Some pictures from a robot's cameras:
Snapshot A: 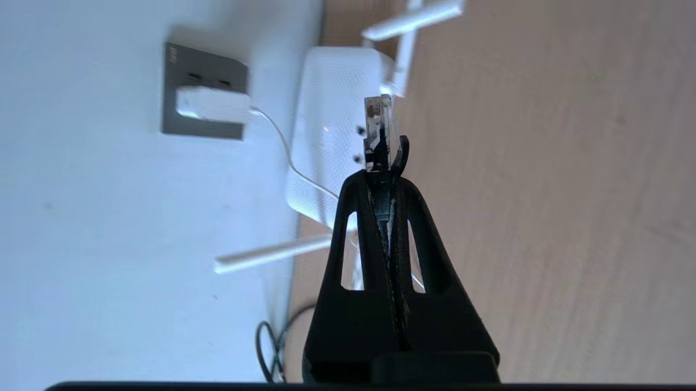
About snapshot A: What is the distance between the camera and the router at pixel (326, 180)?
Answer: The router at pixel (326, 180) sits about 16 inches away.
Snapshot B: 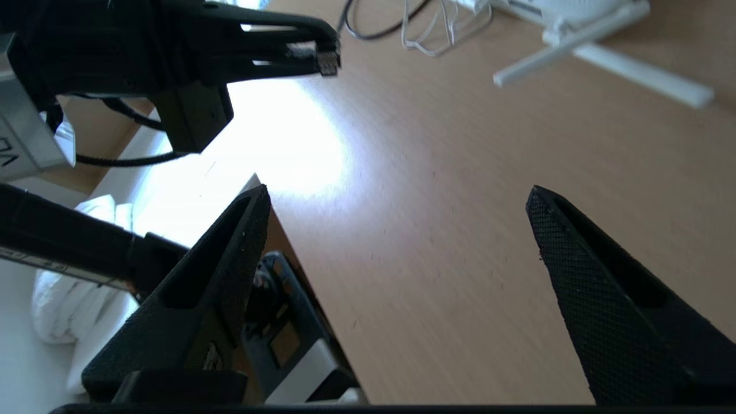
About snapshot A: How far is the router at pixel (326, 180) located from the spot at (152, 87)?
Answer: I'd say 8 inches.
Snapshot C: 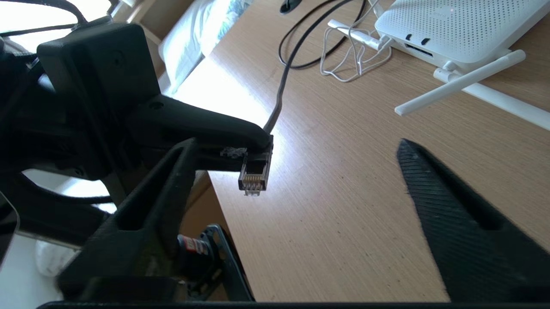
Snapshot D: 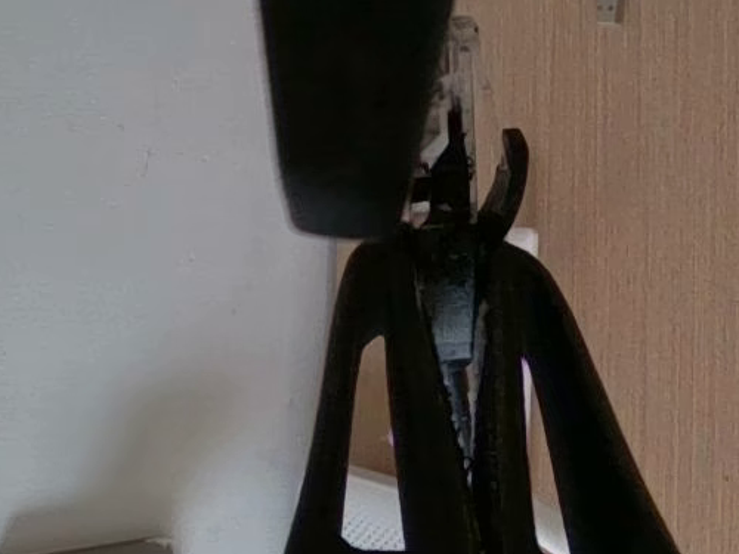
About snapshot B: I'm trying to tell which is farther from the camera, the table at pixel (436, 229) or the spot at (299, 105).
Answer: The spot at (299, 105) is more distant.
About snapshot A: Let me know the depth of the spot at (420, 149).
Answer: Around 14 inches.
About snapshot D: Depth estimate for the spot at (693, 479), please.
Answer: Approximately 14 inches.
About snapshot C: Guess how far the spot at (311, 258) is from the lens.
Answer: Roughly 15 inches.
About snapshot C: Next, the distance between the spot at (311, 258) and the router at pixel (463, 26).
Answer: It comes to 14 inches.
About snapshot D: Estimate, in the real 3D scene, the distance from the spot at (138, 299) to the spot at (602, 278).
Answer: approx 9 inches
